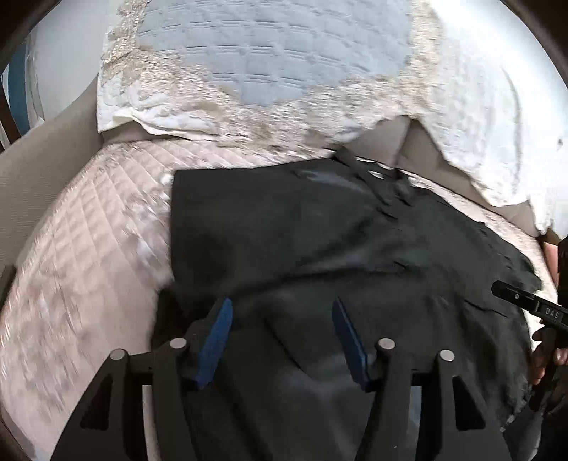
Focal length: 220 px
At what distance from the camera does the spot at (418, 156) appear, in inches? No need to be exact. 17 inches
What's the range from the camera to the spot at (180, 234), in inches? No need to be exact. 8 inches
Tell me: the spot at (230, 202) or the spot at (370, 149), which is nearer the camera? the spot at (230, 202)
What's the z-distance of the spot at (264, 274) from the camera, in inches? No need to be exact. 7 inches
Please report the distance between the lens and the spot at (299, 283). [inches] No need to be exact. 7 inches
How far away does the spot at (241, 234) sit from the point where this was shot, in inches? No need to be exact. 8 inches
